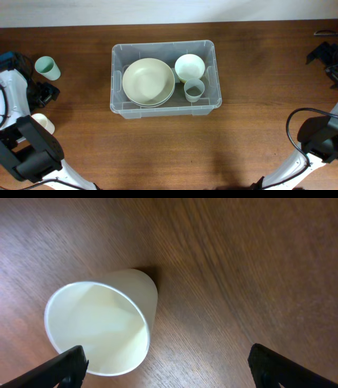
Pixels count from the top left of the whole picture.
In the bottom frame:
Exercise: find the lateral displacement from the fingertips to the cream cup at pixel 100,327.
A) left 6.3 cm
B) right 6.3 cm
A) left 6.3 cm
How far ahead of your fingertips is the cream cup at pixel 100,327, counting only the way the gripper faces?
A) 2.9 cm
B) 5.7 cm
B) 5.7 cm
